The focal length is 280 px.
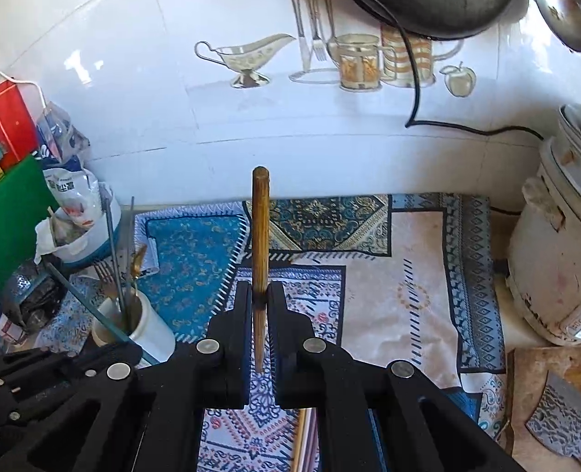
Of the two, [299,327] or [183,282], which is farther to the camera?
[183,282]

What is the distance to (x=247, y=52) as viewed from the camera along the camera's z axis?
306 mm

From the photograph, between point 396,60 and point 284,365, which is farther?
point 396,60

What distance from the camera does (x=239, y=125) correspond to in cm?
39.0

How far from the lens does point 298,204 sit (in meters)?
0.46

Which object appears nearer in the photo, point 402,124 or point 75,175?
point 402,124

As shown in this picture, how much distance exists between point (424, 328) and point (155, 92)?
0.52 meters

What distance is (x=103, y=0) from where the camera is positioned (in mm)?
236

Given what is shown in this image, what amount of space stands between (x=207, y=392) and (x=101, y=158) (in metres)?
0.57

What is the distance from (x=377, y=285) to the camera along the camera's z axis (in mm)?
401

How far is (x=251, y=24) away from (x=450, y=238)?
42.1 centimetres

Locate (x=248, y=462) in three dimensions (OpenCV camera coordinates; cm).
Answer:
(-3.8, 26.5, 25.0)

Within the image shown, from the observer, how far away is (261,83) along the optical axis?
33.8cm

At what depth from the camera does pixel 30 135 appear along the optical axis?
1.322 ft

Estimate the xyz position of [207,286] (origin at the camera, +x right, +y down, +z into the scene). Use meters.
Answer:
(-0.132, 0.083, 0.439)

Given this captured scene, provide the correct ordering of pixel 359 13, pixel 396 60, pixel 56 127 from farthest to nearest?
pixel 56 127 → pixel 396 60 → pixel 359 13

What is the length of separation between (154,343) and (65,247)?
0.27 m

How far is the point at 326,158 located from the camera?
410 mm

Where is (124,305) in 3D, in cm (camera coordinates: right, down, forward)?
(-21.7, 9.6, 32.3)

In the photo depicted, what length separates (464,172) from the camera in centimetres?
37.8

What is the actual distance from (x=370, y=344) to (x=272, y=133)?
322 millimetres

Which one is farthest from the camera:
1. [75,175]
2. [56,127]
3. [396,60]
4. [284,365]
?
[75,175]

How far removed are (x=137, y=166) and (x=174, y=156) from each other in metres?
0.10
